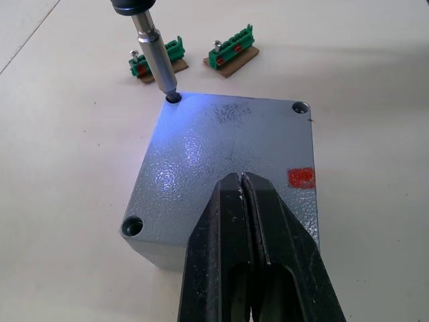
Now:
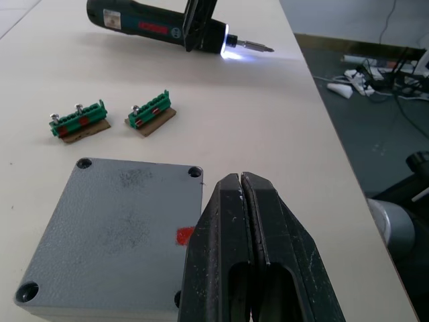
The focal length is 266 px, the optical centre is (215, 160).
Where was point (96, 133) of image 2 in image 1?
[173, 73]
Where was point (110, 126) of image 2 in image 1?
[188, 66]
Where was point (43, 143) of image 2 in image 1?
[121, 83]
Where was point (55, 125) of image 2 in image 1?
[135, 63]
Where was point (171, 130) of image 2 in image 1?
[254, 71]
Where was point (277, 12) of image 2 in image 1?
out of view
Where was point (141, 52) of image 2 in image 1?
out of view
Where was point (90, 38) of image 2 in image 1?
out of view
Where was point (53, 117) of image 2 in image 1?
[133, 53]
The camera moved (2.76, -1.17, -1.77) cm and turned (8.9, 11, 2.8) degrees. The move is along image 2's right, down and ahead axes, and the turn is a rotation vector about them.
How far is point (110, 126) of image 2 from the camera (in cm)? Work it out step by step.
In image 1: (188, 66)
Lens distortion: small
With the camera's turn undone = (188, 66) rotated by (-8.9, -11, -2.8) degrees = (133, 110)
Parallax in x = 133 - 110 = 23 px
Pixels from centre = 133 - 215 = -82 px
Depth = (focal length * move right - pixels from centre * move ahead) / parallax = (266 * 2.76 - (-82) * (-1.77)) / 23 = (734.16 - 145.14) / 23 = 589.02 / 23 = 25.6 cm
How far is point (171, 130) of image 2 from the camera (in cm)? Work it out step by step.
In image 1: (254, 71)
Lens distortion: small
With the camera's turn undone = (254, 71) rotated by (-8.9, -11, -2.8) degrees = (199, 115)
Parallax in x = 199 - 171 = 28 px
Pixels from centre = 199 - 215 = -16 px
Depth = (focal length * move right - pixels from centre * move ahead) / parallax = (266 * 2.76 - (-16) * (-1.77)) / 28 = (734.16 - 28.32) / 28 = 705.84 / 28 = 25.2 cm
